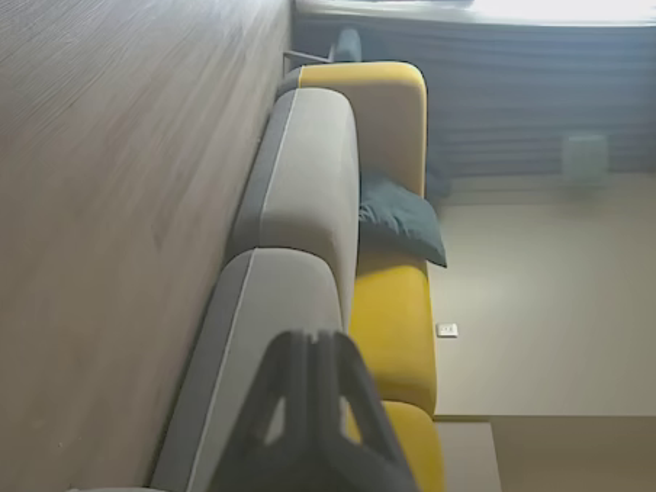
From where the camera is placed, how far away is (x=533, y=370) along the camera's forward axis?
9.192ft

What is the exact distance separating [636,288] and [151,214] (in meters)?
2.487

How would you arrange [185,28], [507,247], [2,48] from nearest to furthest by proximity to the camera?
[2,48] → [185,28] → [507,247]

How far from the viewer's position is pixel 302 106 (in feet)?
9.153

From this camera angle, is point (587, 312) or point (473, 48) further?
point (473, 48)

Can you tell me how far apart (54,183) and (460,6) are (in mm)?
3109

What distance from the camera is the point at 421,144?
311.8 centimetres

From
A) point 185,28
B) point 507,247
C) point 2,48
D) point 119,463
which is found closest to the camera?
point 2,48

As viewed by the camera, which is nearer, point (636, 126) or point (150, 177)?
point (150, 177)

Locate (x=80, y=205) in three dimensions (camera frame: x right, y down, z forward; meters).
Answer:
(-0.406, -0.066, 1.164)

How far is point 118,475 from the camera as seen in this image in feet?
4.185

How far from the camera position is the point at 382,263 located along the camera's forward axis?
2830 millimetres

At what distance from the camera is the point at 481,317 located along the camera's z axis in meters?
3.087

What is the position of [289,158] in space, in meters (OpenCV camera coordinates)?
(-0.133, -0.291, 2.400)

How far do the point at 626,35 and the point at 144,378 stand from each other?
3.208 metres

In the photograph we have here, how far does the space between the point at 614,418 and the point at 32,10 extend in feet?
7.818

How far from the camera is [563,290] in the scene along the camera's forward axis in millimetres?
3221

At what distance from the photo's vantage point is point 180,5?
1.741 meters

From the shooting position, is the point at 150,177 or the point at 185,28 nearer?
the point at 150,177

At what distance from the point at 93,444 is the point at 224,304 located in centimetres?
65.5

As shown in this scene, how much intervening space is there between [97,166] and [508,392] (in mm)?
1966

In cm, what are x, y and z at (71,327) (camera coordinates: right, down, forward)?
(-40.6, 13.0, 111.9)

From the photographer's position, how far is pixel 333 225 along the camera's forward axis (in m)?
2.132
